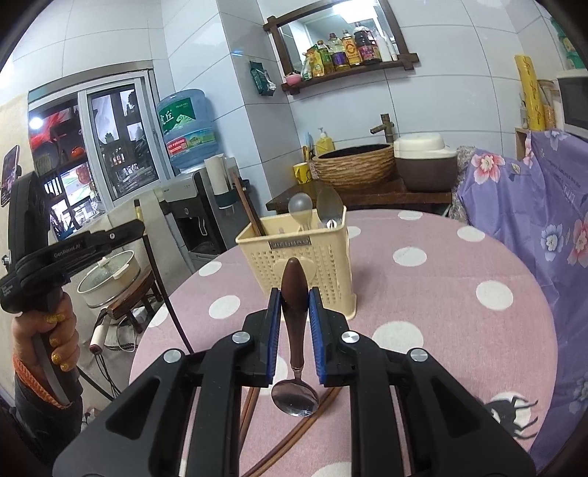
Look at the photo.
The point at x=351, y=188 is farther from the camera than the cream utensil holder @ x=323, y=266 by 58.5 cm.
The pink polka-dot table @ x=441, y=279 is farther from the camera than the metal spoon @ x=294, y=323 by 20.0 cm.
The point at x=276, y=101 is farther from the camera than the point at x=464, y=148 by 34.6 cm.
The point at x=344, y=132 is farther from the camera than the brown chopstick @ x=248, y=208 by 79.6 cm.
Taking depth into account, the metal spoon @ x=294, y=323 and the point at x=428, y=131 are 118.8 cm apart.
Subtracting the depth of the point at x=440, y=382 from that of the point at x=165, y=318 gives 36.8 cm.
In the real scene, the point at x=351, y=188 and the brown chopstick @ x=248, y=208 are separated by 62.5 cm, point to point.
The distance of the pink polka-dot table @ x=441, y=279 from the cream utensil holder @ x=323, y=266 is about 22.0 cm.
